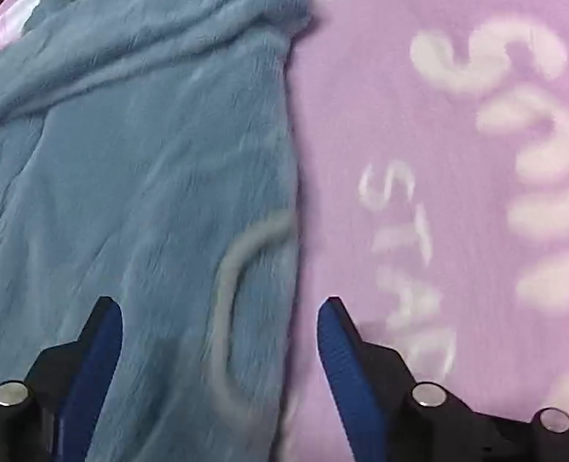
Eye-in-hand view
Input: Give the depth of the spot at pixel <112, 112> relative to the camera.
Output: 23.1 cm
Input: What distance separates the spot at pixel <228, 205> from the spot at pixel <112, 112>?
Output: 12.3 cm
Input: How much distance separates the camera from the spot at pixel <277, 156>?
Output: 16.1 cm
